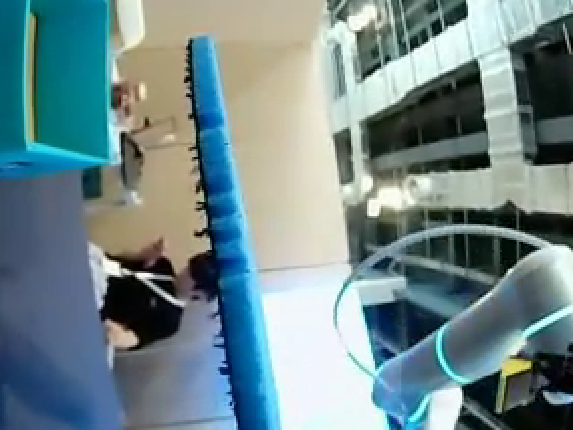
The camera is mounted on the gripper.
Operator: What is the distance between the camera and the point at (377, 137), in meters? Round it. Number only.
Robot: 6.9
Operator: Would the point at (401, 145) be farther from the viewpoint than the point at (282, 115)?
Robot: yep
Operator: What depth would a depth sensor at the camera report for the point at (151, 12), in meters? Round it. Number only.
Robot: 2.3
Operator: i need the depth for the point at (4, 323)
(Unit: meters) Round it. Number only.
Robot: 0.4
